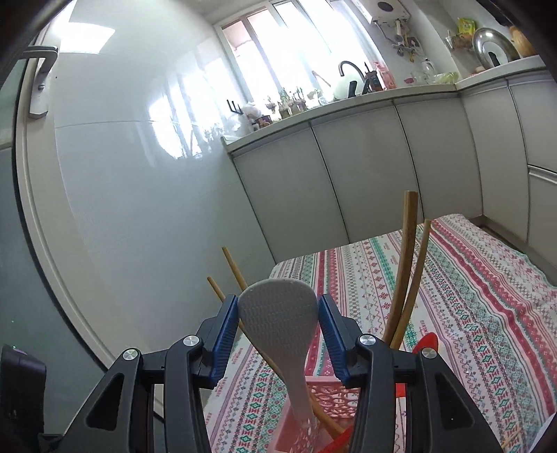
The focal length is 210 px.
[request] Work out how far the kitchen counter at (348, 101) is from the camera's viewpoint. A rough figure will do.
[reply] Roughly 73 centimeters
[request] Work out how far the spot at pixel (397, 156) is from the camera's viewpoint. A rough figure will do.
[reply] Roughly 79 centimeters
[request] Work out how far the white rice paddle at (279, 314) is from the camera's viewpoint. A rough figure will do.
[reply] Roughly 12 centimeters
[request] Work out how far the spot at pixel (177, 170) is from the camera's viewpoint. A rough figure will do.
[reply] Roughly 60 centimeters
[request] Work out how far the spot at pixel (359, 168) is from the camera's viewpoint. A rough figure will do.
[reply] Roughly 86 centimeters
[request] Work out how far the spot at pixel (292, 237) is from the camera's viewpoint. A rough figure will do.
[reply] Roughly 107 centimeters
